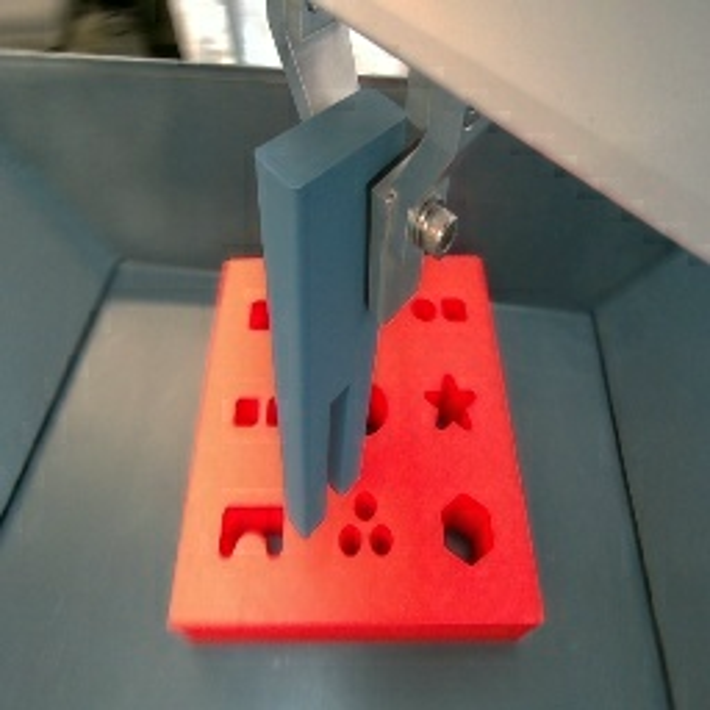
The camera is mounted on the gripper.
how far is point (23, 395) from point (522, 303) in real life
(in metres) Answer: 0.459 m
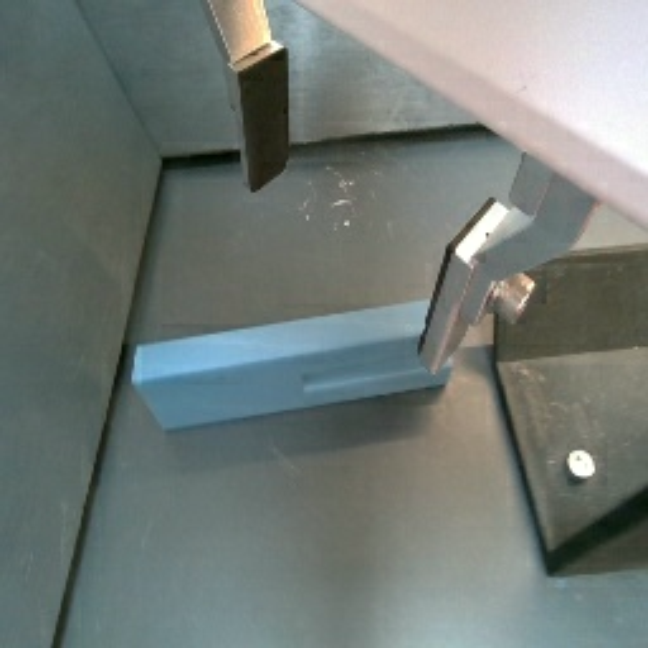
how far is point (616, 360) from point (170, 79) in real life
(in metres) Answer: 0.312 m
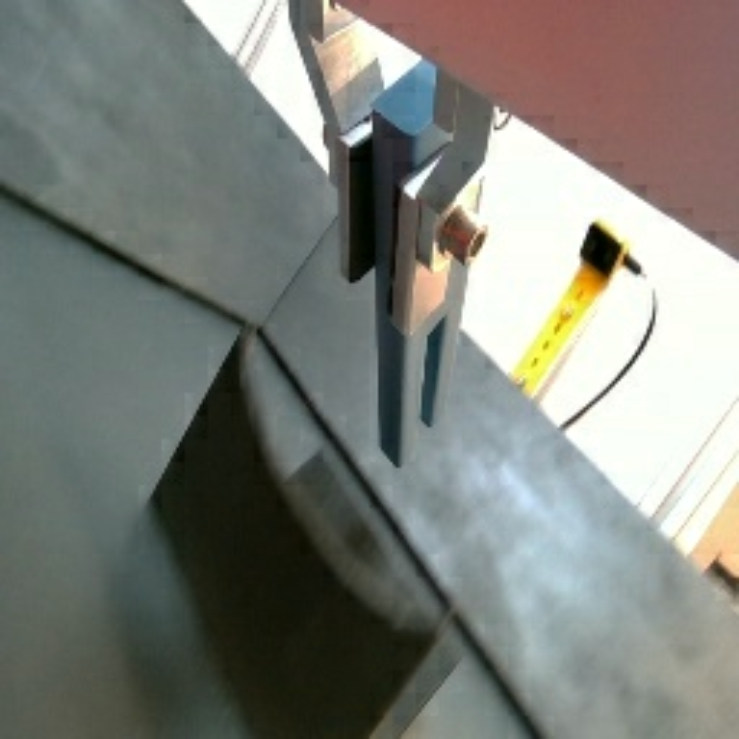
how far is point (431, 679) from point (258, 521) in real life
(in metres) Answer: 0.110 m
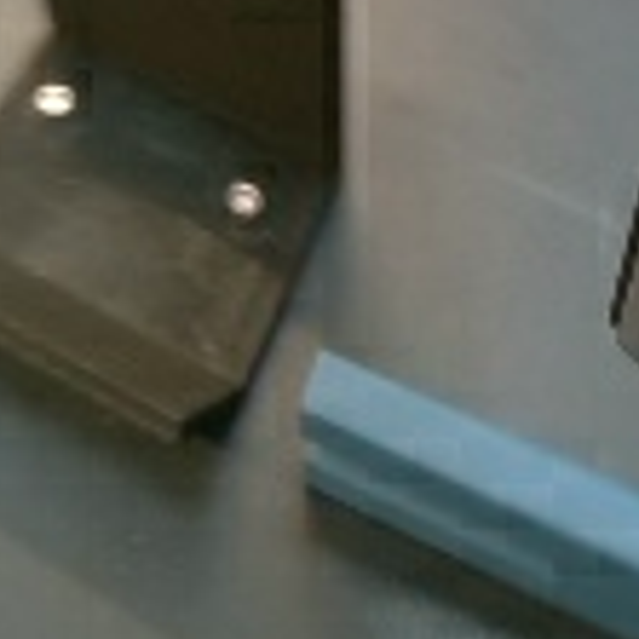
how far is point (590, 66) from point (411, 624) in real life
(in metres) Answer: 0.178 m
